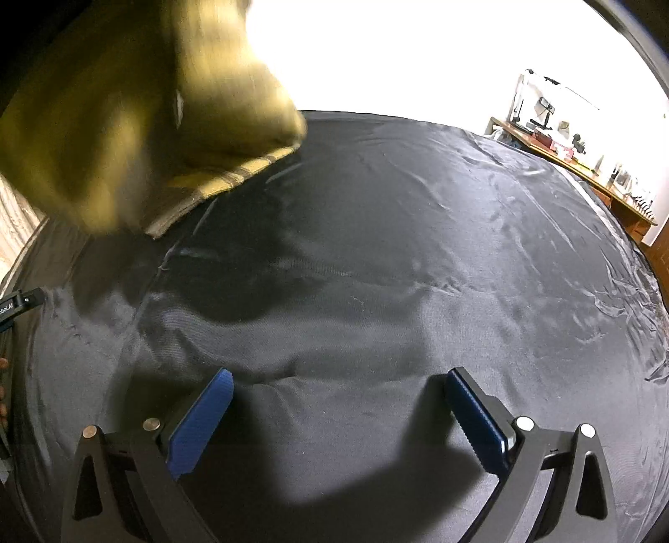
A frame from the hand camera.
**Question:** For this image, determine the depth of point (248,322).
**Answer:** 4.6 inches

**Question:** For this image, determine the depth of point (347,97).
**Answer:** 41.6 inches

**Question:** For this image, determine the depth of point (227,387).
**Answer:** 3.6 inches

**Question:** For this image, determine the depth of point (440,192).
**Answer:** 7.5 inches

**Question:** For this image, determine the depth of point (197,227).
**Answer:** 6.1 inches

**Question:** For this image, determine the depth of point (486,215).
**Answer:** 7.0 inches

